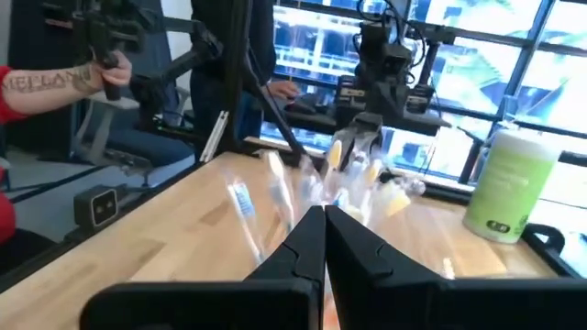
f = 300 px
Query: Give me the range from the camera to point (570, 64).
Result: I'd estimate 3.08 m.
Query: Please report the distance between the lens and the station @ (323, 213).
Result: Around 0.10 m.
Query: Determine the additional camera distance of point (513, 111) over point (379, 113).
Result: My estimate is 2.64 m.
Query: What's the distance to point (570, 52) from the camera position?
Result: Depth: 3.05 m.
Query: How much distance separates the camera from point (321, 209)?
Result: Somewhere near 0.10 m.
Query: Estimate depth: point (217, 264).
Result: Somewhere near 0.39 m.
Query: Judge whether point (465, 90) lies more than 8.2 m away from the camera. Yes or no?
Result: no
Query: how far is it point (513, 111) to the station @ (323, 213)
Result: About 3.87 m, straight-line.
